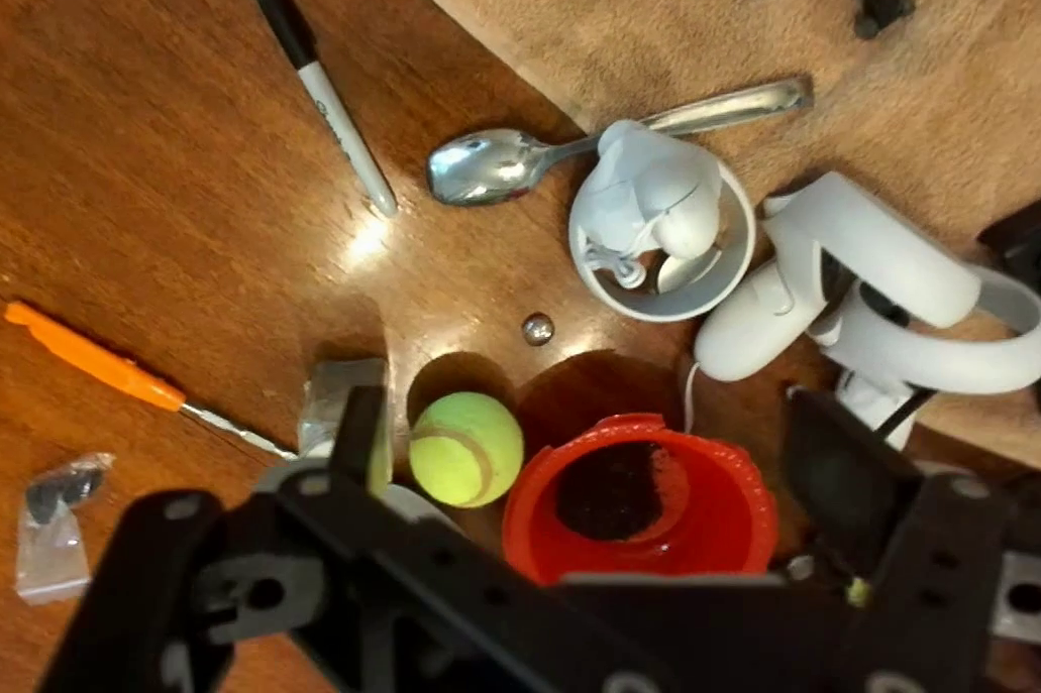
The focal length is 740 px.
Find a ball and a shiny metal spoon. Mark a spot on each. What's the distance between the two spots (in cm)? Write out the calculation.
Ball: pixel (464, 439), depth: about 38.8 cm
Shiny metal spoon: pixel (488, 166), depth: about 38.9 cm
Gap in the image plane: about 14.4 cm
Depth gap = 38.9 - 38.8 = 0.1 cm
Straight-line distance = sqrt(gap in the image plane^2 + depth gap^2) = sqrt(14.4^2 + 0.1^2) = 14.4 cm
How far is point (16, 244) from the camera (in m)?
0.398
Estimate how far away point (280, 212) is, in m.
0.400
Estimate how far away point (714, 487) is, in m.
0.433
